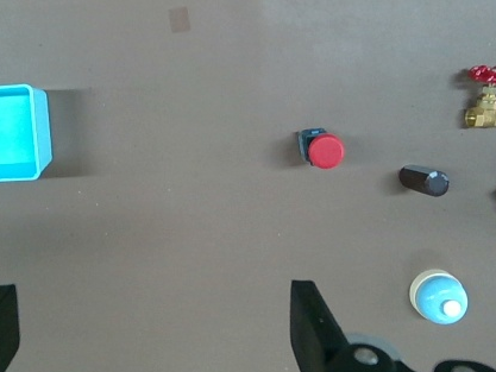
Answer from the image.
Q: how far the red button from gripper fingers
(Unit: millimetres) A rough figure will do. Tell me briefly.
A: Around 378 millimetres, I'd say.
